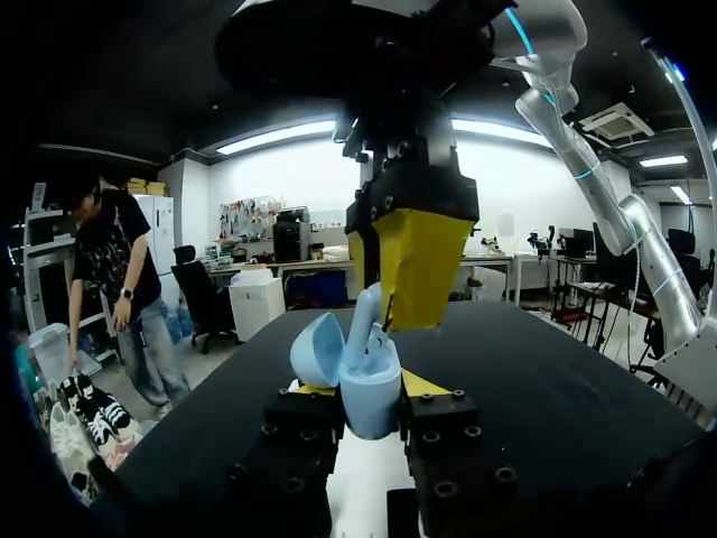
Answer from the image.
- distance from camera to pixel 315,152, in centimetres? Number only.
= 292.4
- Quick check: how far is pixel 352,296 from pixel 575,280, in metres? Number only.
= 3.207
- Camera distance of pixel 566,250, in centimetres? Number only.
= 201.8
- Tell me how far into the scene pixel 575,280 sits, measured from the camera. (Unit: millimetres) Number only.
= 2423
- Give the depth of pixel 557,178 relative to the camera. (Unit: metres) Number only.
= 2.755
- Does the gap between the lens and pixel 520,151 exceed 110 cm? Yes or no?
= Yes.
